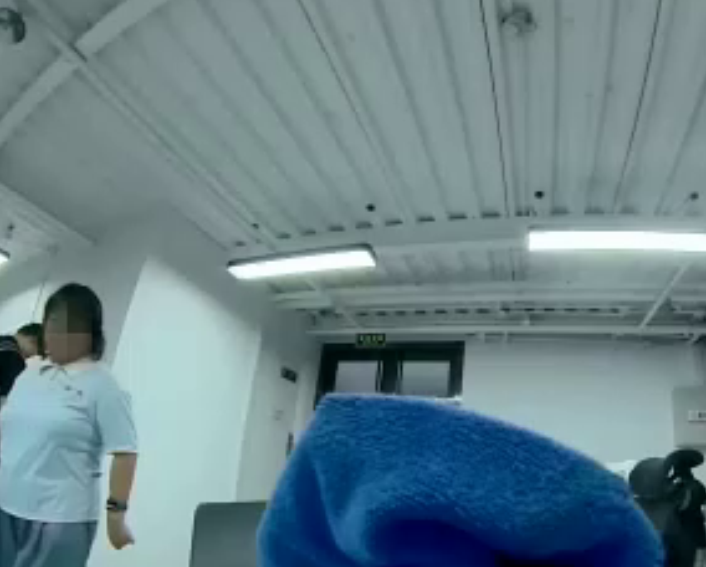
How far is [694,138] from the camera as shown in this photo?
1583 mm

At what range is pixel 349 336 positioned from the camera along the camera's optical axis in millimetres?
4822

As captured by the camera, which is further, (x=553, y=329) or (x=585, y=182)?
(x=553, y=329)

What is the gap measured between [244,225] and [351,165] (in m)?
1.187

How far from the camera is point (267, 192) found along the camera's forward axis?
2878mm

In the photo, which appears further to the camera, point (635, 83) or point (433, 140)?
point (433, 140)

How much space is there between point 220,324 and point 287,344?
1.025 metres

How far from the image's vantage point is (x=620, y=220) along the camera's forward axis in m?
2.245

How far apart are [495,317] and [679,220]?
2104 mm

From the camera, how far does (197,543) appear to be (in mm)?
682

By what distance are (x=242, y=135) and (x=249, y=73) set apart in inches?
18.43

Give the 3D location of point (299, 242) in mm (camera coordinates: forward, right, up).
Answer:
(3321, -450, 349)

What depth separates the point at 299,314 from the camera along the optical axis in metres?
4.578

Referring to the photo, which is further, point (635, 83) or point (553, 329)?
point (553, 329)

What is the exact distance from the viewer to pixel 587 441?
3059mm

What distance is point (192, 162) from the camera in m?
2.449

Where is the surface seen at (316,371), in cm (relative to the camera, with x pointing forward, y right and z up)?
(478.0, -48.0, -110.0)
